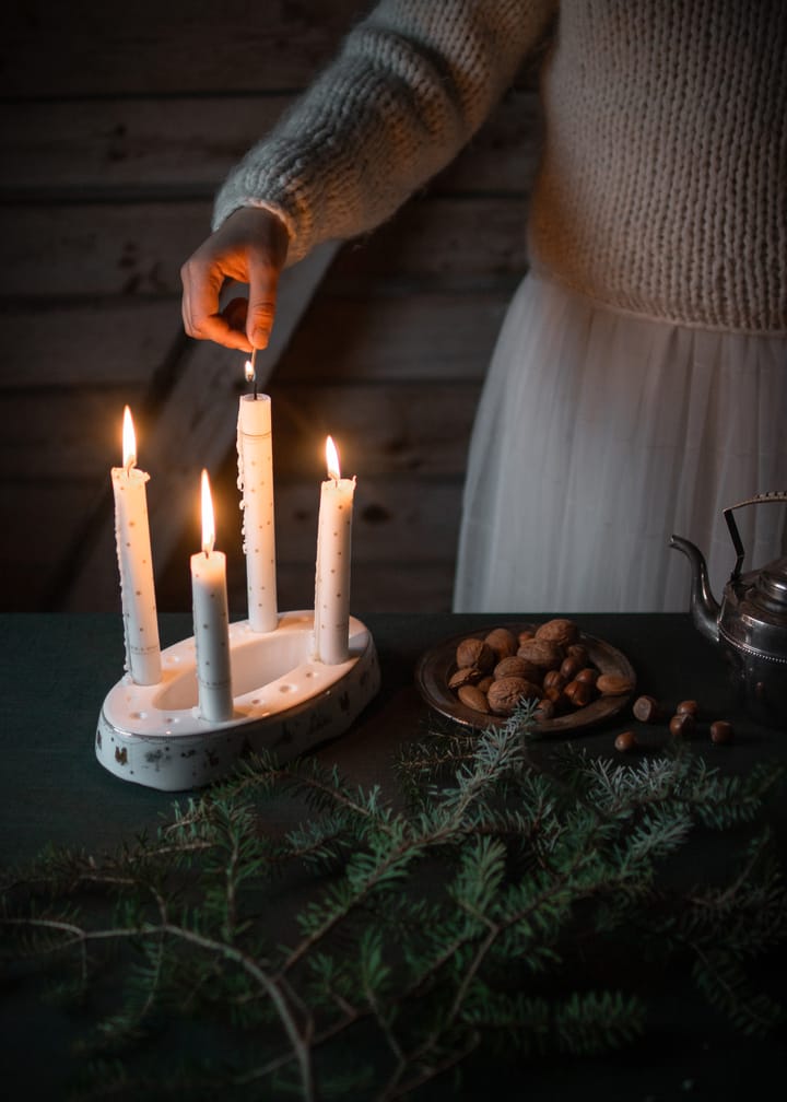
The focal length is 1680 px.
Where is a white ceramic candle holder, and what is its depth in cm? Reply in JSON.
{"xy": [259, 706], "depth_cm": 119.1}
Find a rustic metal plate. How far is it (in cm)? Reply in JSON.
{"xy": [469, 717], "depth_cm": 122.2}
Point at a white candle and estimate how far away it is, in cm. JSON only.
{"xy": [136, 564], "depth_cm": 118.6}
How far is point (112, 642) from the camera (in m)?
1.37
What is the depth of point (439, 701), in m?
1.25
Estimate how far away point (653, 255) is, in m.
1.48
